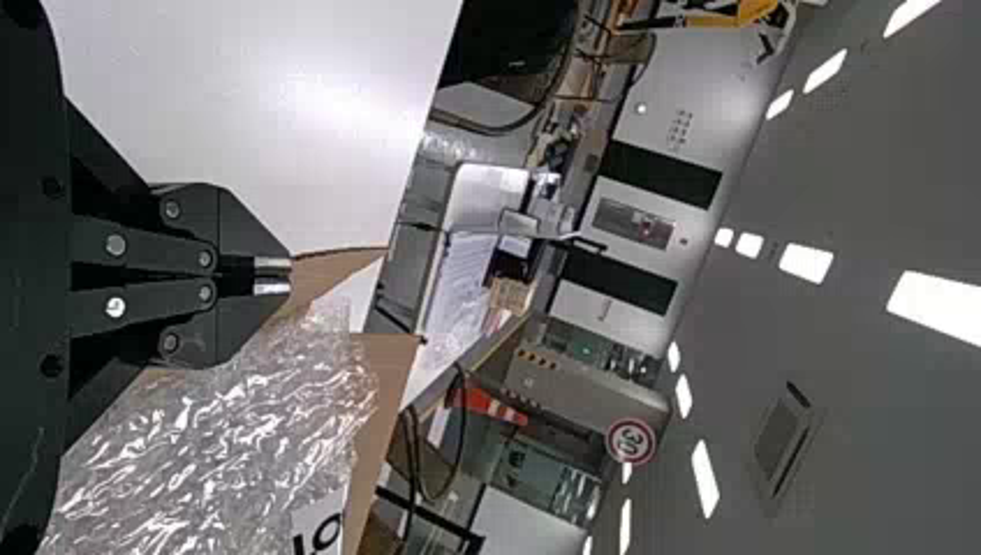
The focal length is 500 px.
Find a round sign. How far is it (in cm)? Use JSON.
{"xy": [632, 445], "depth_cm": 471.2}
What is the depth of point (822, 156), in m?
5.39
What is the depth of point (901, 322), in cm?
294.0
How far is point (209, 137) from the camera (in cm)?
29.8
